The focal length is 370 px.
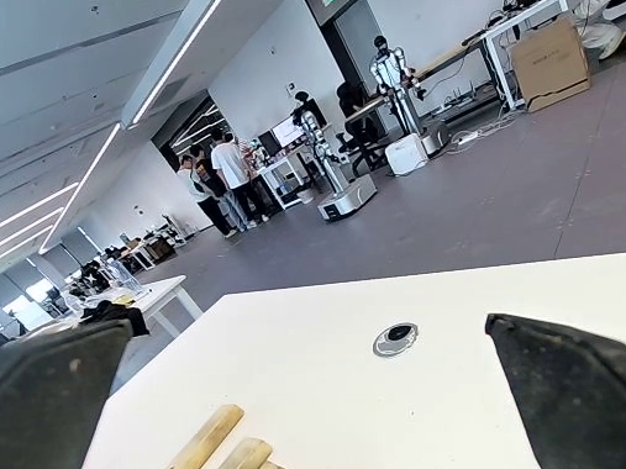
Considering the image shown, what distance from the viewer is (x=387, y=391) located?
353 mm

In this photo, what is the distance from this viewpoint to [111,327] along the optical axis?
0.085m

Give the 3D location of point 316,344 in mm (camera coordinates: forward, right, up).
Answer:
(504, 5, -154)

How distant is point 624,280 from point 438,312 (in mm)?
166

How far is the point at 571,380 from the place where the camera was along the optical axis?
65mm

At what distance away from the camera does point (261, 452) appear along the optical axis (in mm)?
357

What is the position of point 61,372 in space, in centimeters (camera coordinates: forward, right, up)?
(6.8, -4.7, -2.6)

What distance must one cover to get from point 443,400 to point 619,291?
0.172m

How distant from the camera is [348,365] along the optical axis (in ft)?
1.389

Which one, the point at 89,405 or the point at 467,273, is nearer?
the point at 89,405

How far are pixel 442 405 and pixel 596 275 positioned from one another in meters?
0.185

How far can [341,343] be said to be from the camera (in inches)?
18.56

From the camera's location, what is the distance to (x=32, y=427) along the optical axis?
2.37 inches

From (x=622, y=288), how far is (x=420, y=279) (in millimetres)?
223

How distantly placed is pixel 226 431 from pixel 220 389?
12.9cm

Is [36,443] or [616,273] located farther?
[616,273]

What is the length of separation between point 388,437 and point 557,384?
276 millimetres

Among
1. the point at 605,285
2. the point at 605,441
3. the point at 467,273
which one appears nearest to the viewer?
the point at 605,441

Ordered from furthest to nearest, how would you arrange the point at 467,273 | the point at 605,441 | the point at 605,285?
1. the point at 467,273
2. the point at 605,285
3. the point at 605,441

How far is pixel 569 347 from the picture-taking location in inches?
2.62

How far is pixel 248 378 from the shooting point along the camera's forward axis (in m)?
0.533

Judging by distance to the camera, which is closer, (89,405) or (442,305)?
(89,405)

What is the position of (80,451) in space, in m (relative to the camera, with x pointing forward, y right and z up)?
(0.072, -0.047, -0.044)
